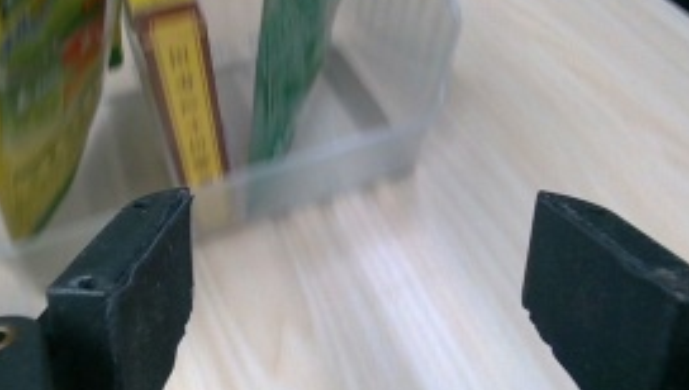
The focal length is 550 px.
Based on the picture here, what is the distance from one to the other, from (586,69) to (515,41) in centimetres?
5.0

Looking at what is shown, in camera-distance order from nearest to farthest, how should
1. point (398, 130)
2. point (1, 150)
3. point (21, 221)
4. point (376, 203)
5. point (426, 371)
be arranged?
point (1, 150) → point (21, 221) → point (426, 371) → point (398, 130) → point (376, 203)

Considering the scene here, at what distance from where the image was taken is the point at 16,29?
14.7cm

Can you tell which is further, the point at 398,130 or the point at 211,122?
the point at 398,130

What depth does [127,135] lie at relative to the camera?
1.020ft

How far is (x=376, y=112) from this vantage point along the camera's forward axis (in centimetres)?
33.3

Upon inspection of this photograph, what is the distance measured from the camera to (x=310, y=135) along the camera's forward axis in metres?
0.319

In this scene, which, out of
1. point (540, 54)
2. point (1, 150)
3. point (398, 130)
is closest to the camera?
point (1, 150)

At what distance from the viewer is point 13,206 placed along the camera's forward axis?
199mm

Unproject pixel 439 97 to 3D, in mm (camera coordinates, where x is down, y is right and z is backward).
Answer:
(-48, 46, -276)

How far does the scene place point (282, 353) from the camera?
0.243 metres

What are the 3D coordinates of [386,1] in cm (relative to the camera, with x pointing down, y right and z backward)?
(-10.9, 2.3, -31.0)

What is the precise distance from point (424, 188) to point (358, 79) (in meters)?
0.090

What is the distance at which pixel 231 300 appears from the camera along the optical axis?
0.844 ft

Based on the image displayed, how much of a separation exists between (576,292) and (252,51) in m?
0.303

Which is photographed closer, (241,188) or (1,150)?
(1,150)

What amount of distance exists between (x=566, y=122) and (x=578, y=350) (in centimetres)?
28.1

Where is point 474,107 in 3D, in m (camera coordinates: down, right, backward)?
(-0.054, 0.080, -0.345)

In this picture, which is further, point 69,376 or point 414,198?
point 414,198

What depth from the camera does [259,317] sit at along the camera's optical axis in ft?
0.829

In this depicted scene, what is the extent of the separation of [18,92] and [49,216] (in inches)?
3.45

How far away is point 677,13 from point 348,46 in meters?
0.253

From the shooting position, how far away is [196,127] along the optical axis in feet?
0.732
